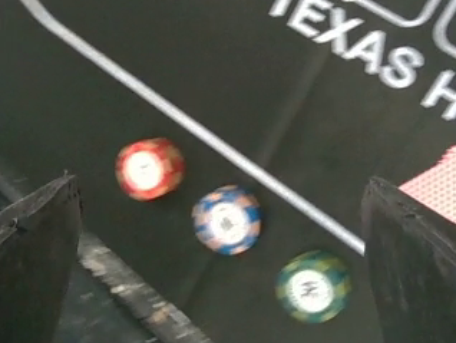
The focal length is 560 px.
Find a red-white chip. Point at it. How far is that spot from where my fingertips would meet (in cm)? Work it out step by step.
Where the fingertips would meet: at (218, 191), depth ≈ 14.9 cm
Red-white chip: at (148, 167), depth ≈ 38.4 cm
Ahead = object depth - fingertip depth = 38.4 - 14.9 = 23.5 cm
Right of the fingertips ≈ -5.0 cm
Down from the fingertips ≈ 1.5 cm
Distance = √(ahead² + right² + down²) = √(23.5² + (-5.0)² + 1.5²) = 24.1 cm
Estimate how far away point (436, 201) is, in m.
0.32
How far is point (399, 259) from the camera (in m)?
0.12
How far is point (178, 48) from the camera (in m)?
0.39
